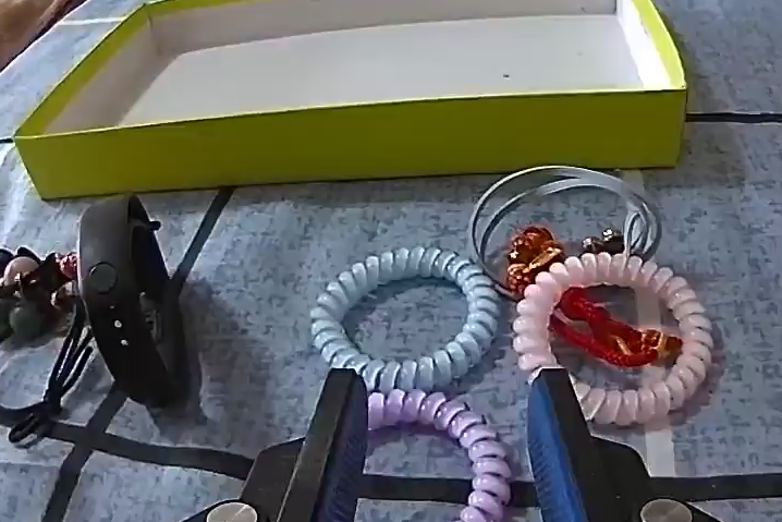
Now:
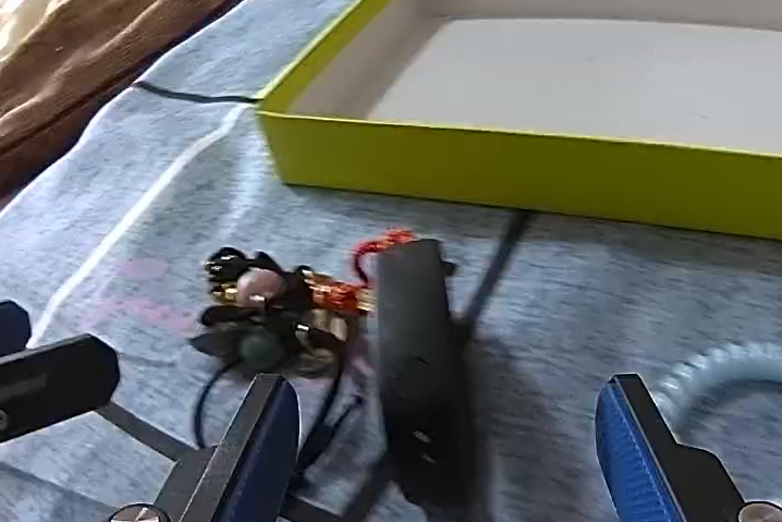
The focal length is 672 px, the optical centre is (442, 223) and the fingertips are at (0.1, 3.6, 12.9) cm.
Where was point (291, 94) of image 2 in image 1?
[42, 124]
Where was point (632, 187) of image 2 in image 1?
[313, 149]
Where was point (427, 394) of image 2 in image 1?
[101, 290]
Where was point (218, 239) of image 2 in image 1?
out of view
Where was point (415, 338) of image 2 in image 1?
[103, 258]
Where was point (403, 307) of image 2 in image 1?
[99, 246]
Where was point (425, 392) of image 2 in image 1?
[100, 289]
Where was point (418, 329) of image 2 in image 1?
[106, 254]
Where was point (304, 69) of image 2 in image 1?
[52, 103]
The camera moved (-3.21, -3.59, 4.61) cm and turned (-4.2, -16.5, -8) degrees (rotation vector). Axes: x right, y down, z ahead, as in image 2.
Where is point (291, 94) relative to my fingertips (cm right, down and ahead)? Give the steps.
Same point in image 1: (42, 124)
Lens distortion: too large to triangulate
Depth ≈ 25.7 cm
Right of the camera ≈ -5.9 cm
Down from the camera ≈ -5.1 cm
Offset = (right, down, depth) - fingertips = (-5.9, -5.1, 25.7) - (0.1, 3.6, 12.9) = (-6.0, -8.7, 12.8) cm
Would closing now pinch that exact spot? no
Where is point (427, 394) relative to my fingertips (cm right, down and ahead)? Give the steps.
Same point in image 1: (101, 290)
Lens distortion: large, but it mostly cancels out here
With the camera's turn undone = (101, 290) rotated by (4.2, 16.5, 8) degrees = (317, 206)
Shift in y = 206 - 394 = -188 px
Pixels from centre = 206 - 223 = -17 px
Depth = (focal length × move down - pixels from centre × move ahead) / shift = (672 × (-3.59) - (-17) × 4.61) / (-188) = (-2412.48 - (-78.37)) / (-188) = -2334.11 / (-188) = 12.4 cm
Right of the camera = (x - centre x) × depth / focal length = (427 - 442) × 12.4 / 672 = -0.3 cm
Down from the camera = (y - centre y) × depth / focal length = (394 - 223) × 12.4 / 672 = 3.2 cm
Offset = (right, down, depth) - fingertips = (-0.3, 3.2, 12.4) - (0.1, 3.6, 12.9) = (-0.4, -0.4, -0.5) cm
Would closing now pinch that exact spot? yes
